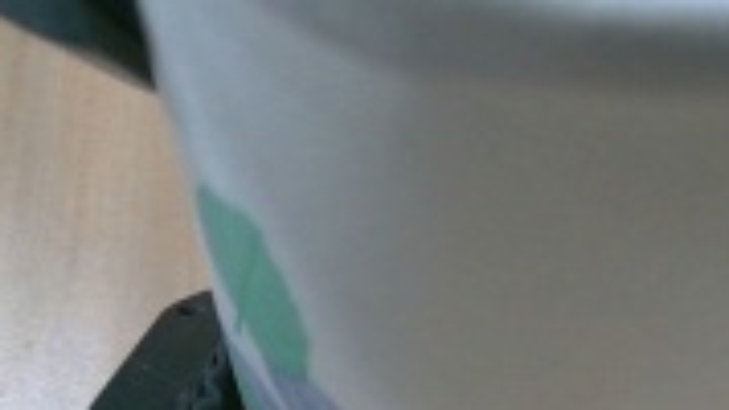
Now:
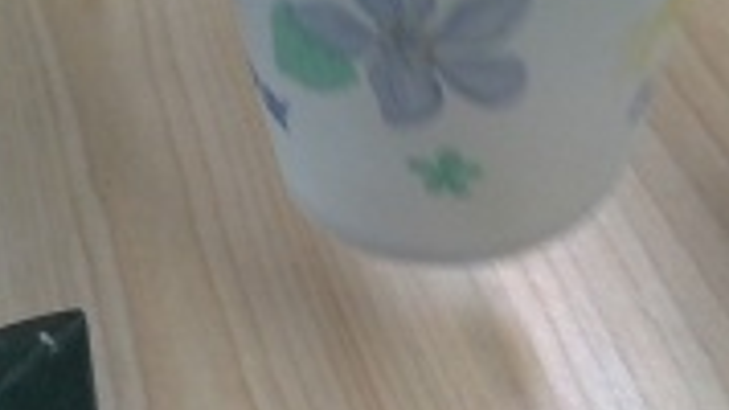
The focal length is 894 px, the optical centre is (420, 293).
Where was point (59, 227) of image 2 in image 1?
hidden
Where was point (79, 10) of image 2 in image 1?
hidden
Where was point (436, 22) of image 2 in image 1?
moved
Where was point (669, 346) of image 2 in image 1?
out of view
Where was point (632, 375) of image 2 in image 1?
out of view
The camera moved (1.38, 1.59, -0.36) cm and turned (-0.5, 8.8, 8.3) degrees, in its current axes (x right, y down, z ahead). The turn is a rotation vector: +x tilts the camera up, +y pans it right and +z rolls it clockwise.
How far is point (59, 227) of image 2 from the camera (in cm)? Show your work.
Same point in image 1: hidden, so can't triangulate
Depth by eye ≈ 18.8 cm
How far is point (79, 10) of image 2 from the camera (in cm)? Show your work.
Same point in image 1: hidden, so can't triangulate
Depth by eye ≈ 21.9 cm
